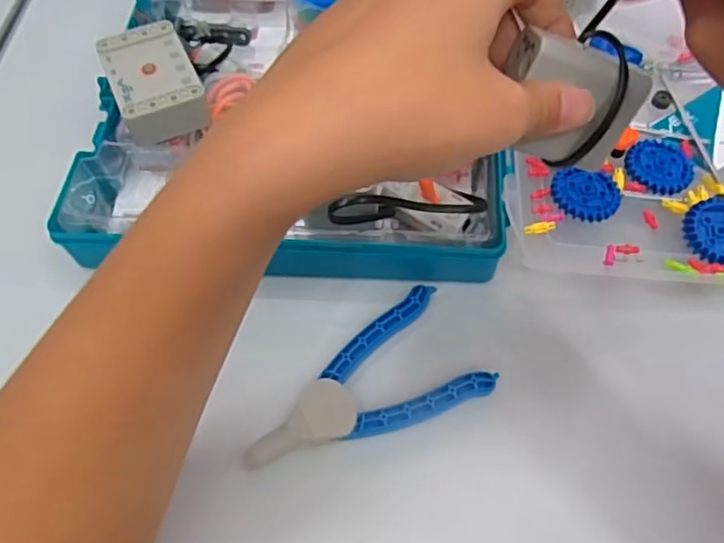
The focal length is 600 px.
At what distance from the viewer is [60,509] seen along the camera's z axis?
8.49 inches

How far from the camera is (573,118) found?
22.4 cm

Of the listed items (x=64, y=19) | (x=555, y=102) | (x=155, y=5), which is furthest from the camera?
(x=64, y=19)

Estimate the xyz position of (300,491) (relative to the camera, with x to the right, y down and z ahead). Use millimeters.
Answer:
(-32, 115, 314)

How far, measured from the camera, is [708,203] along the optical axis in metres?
0.34

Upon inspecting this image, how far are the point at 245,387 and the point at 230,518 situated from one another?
6.7 centimetres

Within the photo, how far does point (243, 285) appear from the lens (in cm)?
20.2

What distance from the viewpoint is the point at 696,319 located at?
34.2 cm

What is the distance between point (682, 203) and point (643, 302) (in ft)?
0.20

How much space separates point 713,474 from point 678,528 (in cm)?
3.4

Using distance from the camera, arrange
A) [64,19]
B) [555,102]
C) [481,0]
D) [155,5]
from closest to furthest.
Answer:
[481,0] < [555,102] < [155,5] < [64,19]

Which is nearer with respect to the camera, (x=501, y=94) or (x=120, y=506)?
(x=501, y=94)

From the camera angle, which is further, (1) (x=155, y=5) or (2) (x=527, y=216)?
(1) (x=155, y=5)

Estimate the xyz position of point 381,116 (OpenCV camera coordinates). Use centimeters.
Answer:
(0.5, -4.2, 16.4)

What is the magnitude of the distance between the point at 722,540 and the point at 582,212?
0.589ft

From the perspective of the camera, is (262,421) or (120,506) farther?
(262,421)

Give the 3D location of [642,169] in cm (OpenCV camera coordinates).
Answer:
(16.9, -6.1, 36.2)

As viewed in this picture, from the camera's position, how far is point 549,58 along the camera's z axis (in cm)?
22.0

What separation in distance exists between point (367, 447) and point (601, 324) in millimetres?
151

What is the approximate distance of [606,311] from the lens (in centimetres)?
34.9

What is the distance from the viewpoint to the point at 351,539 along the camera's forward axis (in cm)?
31.0

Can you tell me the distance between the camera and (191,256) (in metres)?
0.17

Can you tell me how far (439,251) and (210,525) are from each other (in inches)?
7.31
